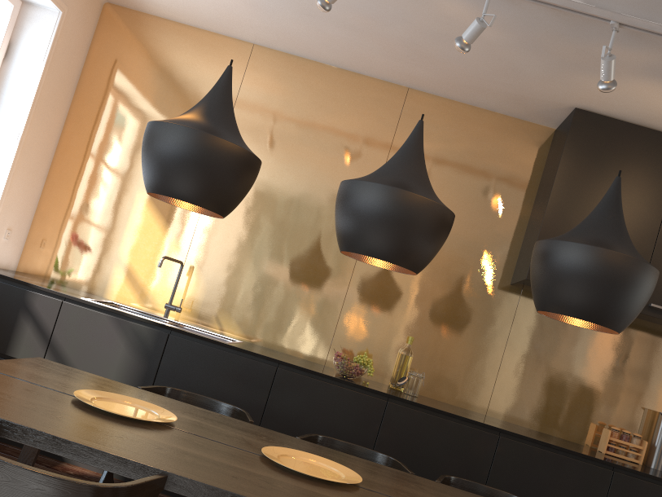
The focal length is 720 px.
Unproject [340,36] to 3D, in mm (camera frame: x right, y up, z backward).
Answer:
(58, 1243, -4297)

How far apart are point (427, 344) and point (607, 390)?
116 cm

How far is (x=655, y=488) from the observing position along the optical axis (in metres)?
3.73

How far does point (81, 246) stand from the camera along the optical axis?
4.79 meters

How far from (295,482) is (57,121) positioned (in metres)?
3.49

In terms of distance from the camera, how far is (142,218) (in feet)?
15.7

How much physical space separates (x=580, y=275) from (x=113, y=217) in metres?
3.40

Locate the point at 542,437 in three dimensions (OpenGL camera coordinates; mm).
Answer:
(1207, -1079, -4035)

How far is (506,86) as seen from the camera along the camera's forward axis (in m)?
4.27

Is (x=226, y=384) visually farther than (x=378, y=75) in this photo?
No

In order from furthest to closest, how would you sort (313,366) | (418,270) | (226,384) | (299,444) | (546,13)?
1. (313,366)
2. (226,384)
3. (546,13)
4. (299,444)
5. (418,270)

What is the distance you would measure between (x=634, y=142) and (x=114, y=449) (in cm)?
345

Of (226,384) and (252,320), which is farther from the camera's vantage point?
(252,320)

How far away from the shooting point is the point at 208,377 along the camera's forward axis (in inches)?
155

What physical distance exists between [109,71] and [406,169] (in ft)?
10.4

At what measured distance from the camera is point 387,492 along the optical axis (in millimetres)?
2386

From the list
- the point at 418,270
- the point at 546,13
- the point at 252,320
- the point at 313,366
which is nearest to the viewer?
the point at 418,270

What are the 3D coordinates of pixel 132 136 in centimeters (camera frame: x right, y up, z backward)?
(-132, 74, -485)

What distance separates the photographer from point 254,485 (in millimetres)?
1975

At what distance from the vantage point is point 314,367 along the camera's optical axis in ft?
13.6

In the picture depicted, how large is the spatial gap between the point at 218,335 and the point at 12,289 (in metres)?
1.20

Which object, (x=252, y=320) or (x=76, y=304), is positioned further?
(x=252, y=320)

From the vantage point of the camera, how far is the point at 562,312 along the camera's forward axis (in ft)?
7.53
